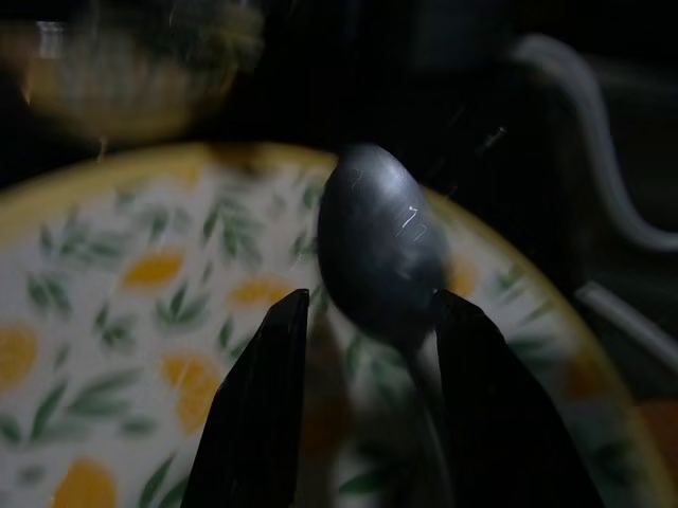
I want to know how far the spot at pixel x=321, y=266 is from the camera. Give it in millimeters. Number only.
133

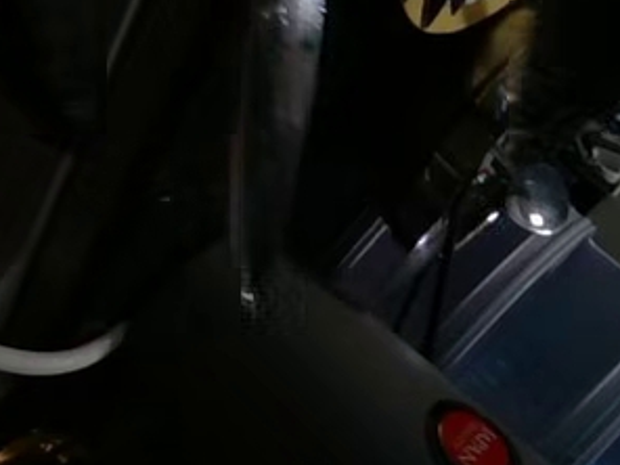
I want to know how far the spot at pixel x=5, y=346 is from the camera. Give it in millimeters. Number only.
393

